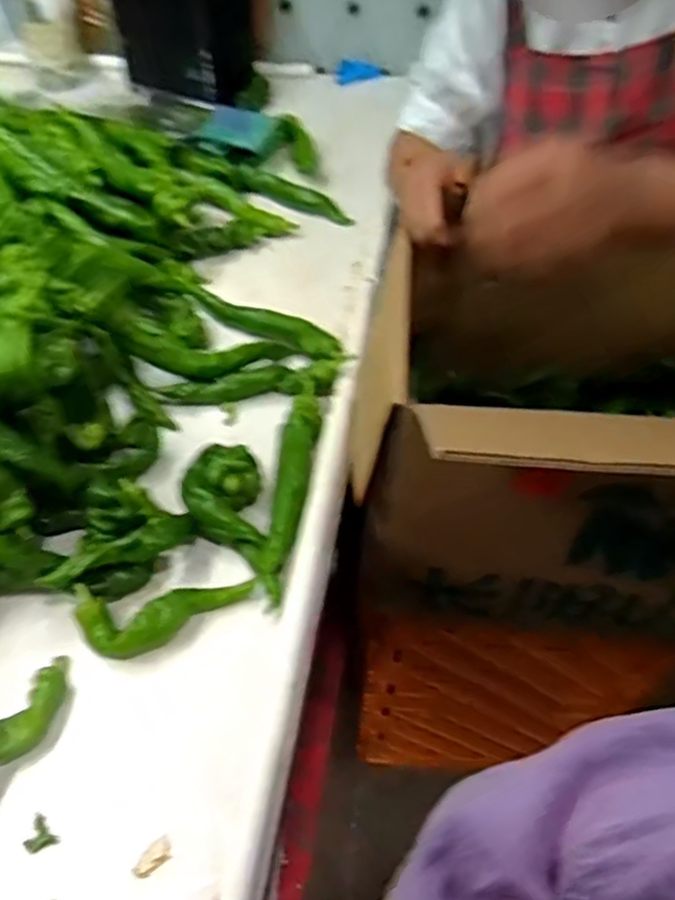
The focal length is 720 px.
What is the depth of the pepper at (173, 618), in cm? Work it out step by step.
Edge pixels: (75, 593), (256, 586)
Physical span: about 15.3 cm
Span in pixels = sqrt((256 - 75)^2 + (593 - 586)^2) = 181 px
Distance = focal length * physical span / span in pixels = 720 * 15.3 / 181 = 60.9 cm
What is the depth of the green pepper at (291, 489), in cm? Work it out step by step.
Edge pixels: (308, 394), (269, 606)
Physical span: about 19.8 cm
Span in pixels = sqrt((308 - 269)^2 + (606 - 394)^2) = 216 px
Distance = focal length * physical span / span in pixels = 720 * 19.8 / 216 = 66.0 cm
